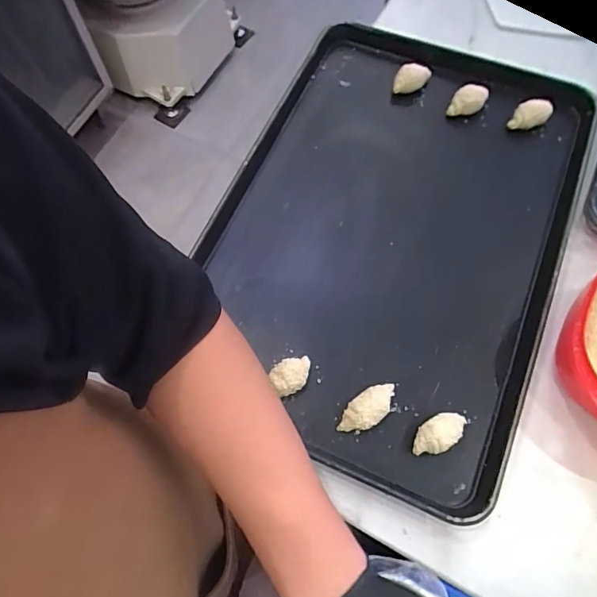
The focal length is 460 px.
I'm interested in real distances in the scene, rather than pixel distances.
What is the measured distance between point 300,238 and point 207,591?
0.397 metres

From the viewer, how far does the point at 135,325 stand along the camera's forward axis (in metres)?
0.282

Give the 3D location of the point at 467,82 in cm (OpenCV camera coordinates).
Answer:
(23.5, -30.2, 66.1)

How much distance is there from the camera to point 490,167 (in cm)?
63.1

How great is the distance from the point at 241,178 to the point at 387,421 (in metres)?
0.347

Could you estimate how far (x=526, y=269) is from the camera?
0.560 m

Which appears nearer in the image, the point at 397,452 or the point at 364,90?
the point at 397,452

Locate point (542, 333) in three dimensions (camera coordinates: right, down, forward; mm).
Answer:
(273, 39, 525)

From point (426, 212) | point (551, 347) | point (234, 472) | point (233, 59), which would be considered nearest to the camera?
point (234, 472)

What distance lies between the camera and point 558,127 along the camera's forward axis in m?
0.647

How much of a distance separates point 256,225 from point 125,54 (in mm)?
1675

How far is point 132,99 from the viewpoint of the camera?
2.000m

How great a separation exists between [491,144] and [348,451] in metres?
0.462

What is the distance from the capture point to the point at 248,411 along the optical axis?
1.036 ft

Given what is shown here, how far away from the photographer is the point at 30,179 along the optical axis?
0.203 meters

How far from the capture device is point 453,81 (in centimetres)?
67.3

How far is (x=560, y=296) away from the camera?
21.96 inches

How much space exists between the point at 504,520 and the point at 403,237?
0.328 m

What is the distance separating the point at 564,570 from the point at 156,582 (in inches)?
15.44

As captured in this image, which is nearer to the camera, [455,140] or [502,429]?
[502,429]

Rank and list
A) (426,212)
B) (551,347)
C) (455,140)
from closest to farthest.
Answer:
(551,347) < (426,212) < (455,140)

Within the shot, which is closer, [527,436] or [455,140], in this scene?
[527,436]

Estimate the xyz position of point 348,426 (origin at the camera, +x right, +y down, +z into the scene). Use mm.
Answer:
(53, 136, 487)
